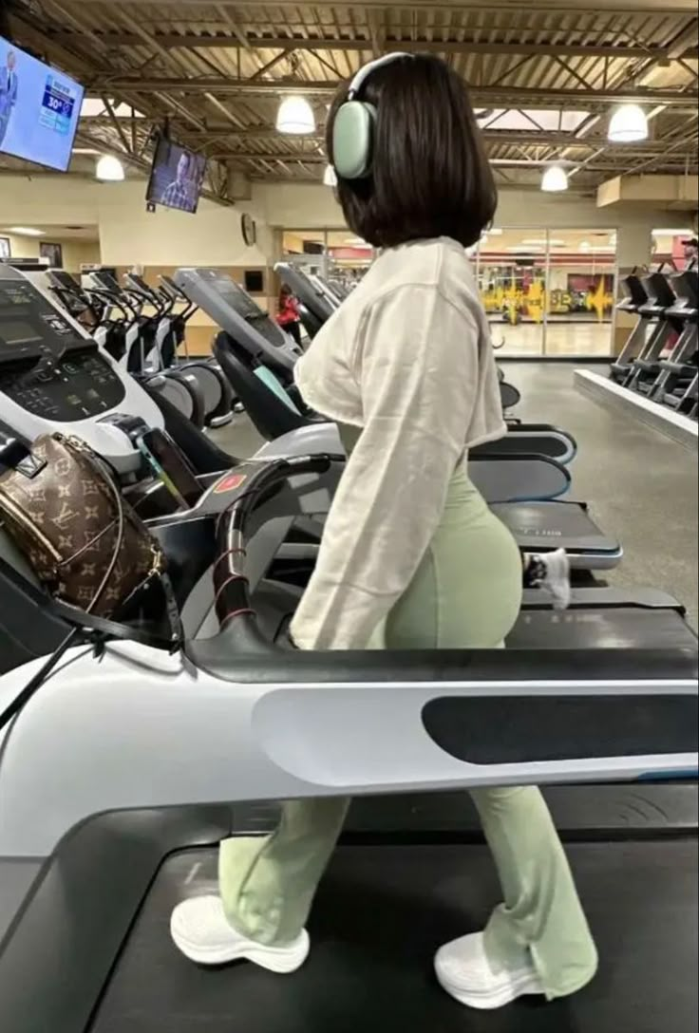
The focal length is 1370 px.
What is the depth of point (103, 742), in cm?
192.2
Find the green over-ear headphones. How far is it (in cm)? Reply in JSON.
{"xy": [357, 126], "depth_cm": 192.9}
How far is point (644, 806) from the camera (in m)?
2.82
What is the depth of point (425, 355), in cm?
185.4
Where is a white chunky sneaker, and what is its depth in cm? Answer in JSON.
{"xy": [224, 940], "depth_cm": 233.4}
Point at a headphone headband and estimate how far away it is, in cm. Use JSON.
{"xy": [370, 69], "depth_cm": 196.7}
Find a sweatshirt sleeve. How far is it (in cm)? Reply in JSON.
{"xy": [393, 465], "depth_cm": 188.2}
